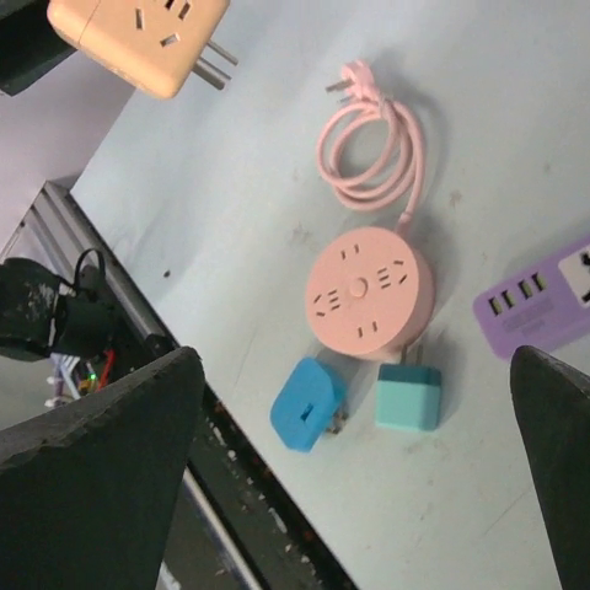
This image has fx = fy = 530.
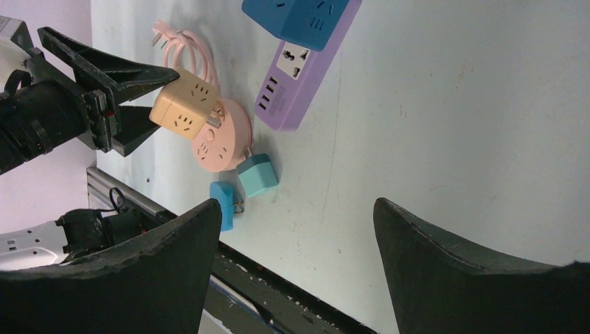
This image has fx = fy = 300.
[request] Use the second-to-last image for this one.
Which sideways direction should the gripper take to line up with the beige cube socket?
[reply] left
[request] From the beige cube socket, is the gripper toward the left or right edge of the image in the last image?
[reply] right
